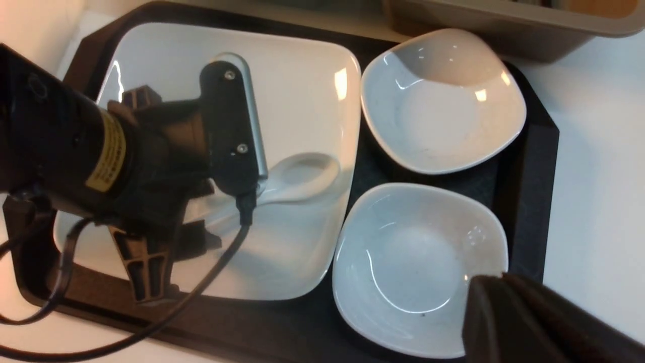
Q1. I want to know how far point (x=451, y=23) is from point (x=90, y=262). (in cm)
A1. Between point (x=451, y=23) and point (x=90, y=262), the distance is 36.2cm.

Q2. Report the point-to-point distance between point (x=424, y=162) and point (x=385, y=234). (in cm)
A2. Measured point to point, point (x=424, y=162) and point (x=385, y=234) are 6.9cm apart.

Q3. Depth reading at point (x=330, y=49), in cm?
A3. Measured from the camera, point (x=330, y=49) is 41.3cm away.

Q4. What distance separates point (x=424, y=162) from the camera, in cm?
A4. Point (x=424, y=162) is at a depth of 38.7cm.

